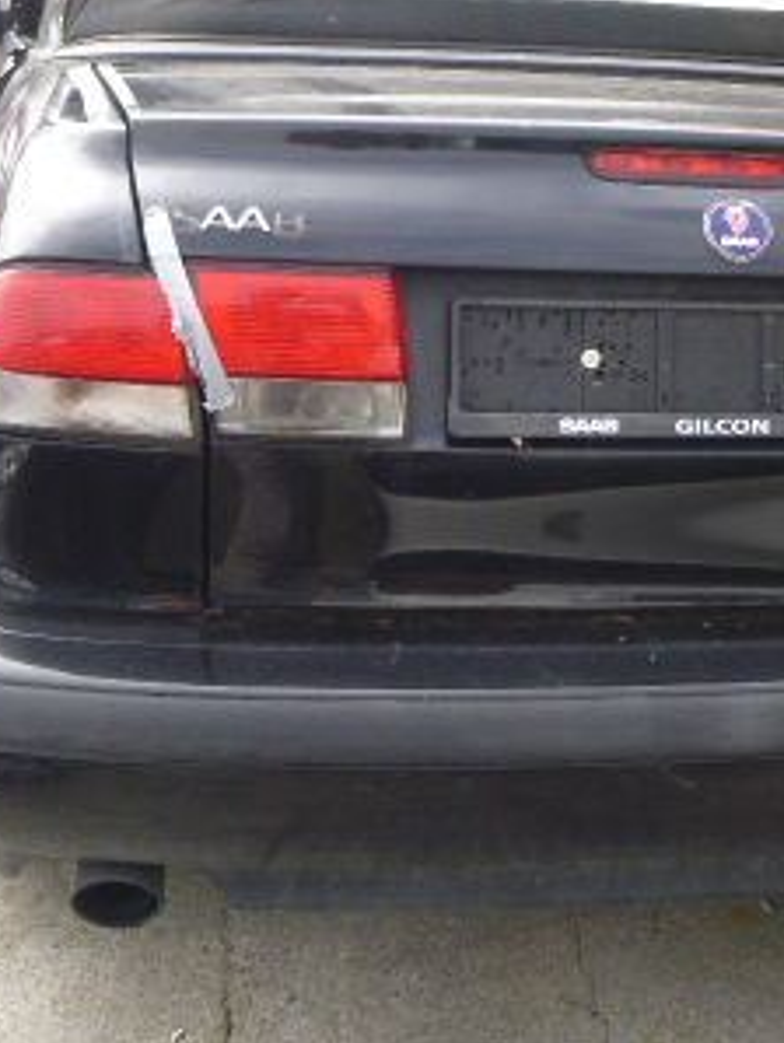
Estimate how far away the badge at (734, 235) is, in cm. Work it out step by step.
Edges: (702, 230), (775, 230)
Physical span ≈ 7.2 cm
Apparent span = 775 − 702 = 73 px
Focal length ≈ 1620 px
Distance from the camera = focal length × physical span ÷ apparent span = 1620 × 7.2 ÷ 73 = 159.8 cm
